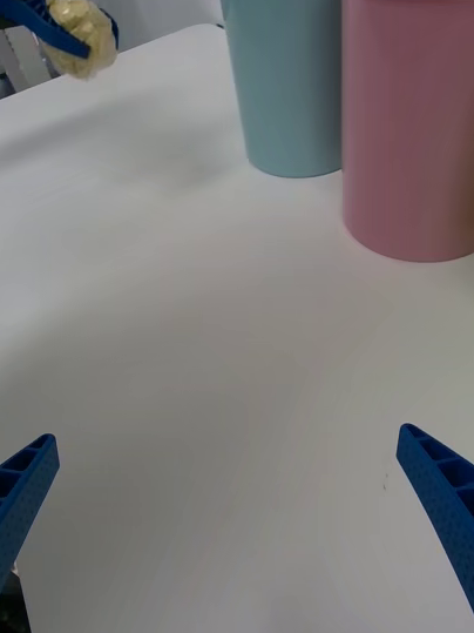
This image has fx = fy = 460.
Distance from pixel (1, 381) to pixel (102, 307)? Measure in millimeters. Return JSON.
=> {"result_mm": 110}
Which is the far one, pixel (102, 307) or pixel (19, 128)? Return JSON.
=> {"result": "pixel (19, 128)"}
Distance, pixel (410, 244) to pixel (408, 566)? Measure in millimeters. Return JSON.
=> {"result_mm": 260}
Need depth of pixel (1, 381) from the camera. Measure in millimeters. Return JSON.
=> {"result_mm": 401}
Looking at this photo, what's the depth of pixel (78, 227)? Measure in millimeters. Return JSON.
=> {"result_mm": 532}
